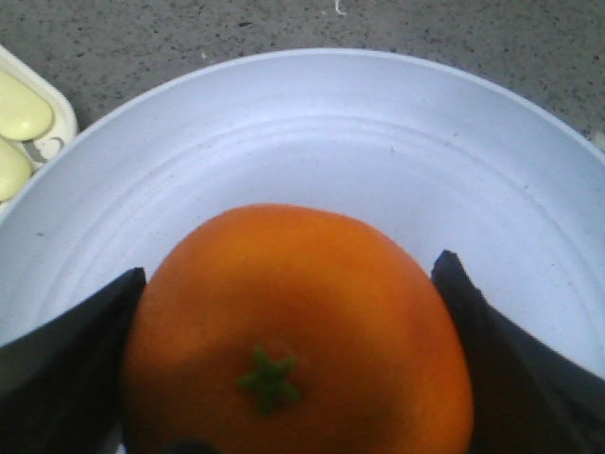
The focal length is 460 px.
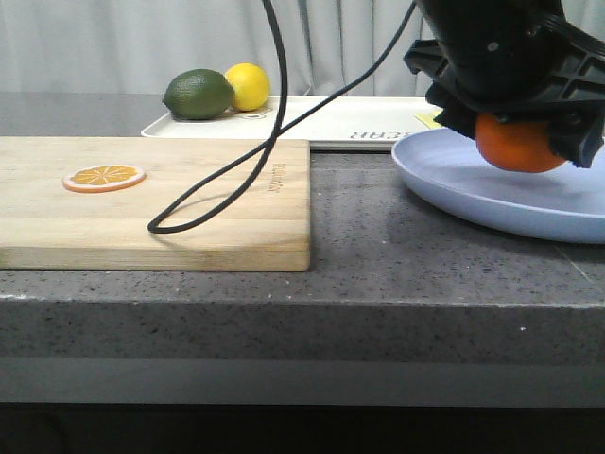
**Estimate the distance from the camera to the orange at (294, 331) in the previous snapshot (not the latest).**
Roughly 78 mm from the viewpoint.

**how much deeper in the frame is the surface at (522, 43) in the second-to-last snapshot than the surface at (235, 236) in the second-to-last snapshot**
The surface at (522, 43) in the second-to-last snapshot is farther by 129 mm.

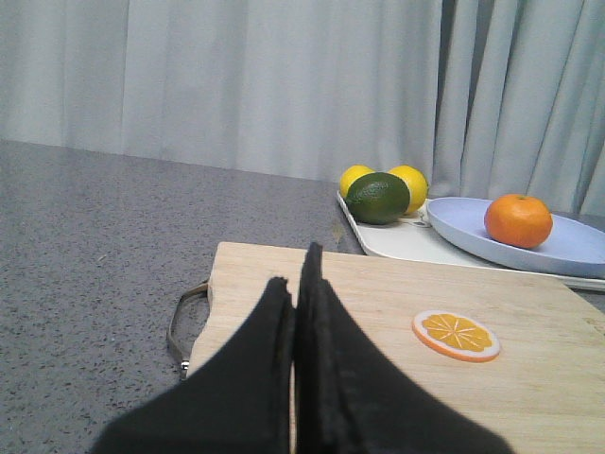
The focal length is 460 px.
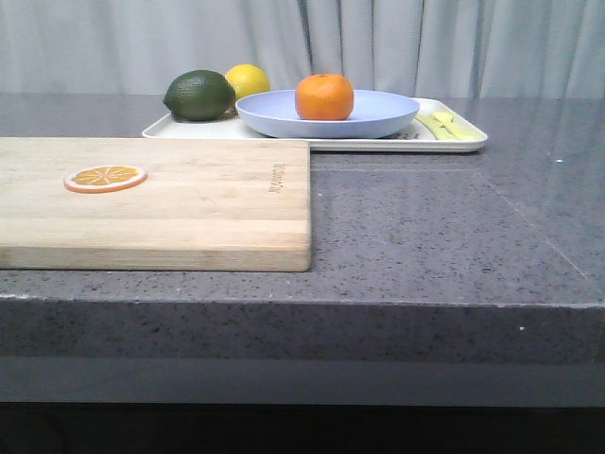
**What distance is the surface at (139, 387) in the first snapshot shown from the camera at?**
Looks like 82 mm.

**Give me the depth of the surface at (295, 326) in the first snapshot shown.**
Roughly 79 mm.

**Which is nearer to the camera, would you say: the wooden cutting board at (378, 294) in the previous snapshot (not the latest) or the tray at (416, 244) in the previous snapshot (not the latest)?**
The wooden cutting board is nearer the lens.

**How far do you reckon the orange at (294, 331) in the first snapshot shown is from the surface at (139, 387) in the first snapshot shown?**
Approximately 29 mm.

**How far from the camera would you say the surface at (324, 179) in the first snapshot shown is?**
Maybe 181 mm.

